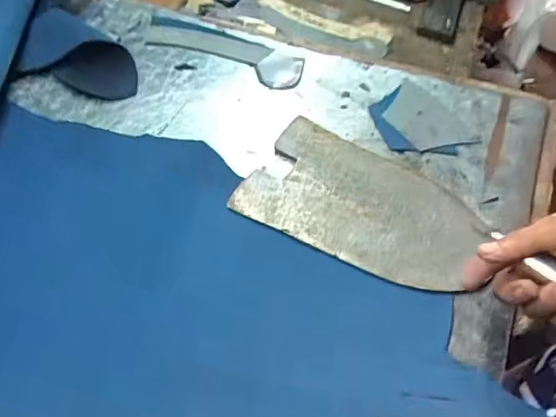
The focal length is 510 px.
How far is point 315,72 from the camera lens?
2.181 feet

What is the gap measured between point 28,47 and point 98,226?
28.4cm

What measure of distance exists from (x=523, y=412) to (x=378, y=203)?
232mm

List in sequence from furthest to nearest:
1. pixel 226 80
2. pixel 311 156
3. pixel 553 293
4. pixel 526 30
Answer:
pixel 526 30
pixel 226 80
pixel 311 156
pixel 553 293

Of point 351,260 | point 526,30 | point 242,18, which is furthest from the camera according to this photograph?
point 526,30

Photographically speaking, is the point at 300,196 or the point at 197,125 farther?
the point at 197,125

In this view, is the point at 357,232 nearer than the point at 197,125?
Yes

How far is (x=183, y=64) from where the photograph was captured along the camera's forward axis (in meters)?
0.675

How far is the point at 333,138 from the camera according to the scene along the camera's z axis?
0.597 m

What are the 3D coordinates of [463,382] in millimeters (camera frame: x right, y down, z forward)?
(156, 147, 434)

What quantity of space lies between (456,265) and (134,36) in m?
0.506

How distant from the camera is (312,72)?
665 millimetres

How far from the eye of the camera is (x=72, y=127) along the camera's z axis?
59.9 centimetres

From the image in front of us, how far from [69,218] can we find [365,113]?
35.8 centimetres

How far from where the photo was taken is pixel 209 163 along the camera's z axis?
0.562m

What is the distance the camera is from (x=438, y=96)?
63.5 centimetres

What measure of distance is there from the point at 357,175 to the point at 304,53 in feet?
0.705

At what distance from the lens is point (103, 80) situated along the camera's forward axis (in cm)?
63.8

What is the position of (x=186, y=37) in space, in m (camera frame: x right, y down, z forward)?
(-0.124, -0.231, 0.696)

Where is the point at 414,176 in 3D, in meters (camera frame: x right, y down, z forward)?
(0.150, -0.035, 0.567)

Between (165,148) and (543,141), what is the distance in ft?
1.415

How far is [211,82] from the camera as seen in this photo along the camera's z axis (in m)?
0.657

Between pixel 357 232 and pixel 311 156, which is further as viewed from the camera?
pixel 311 156
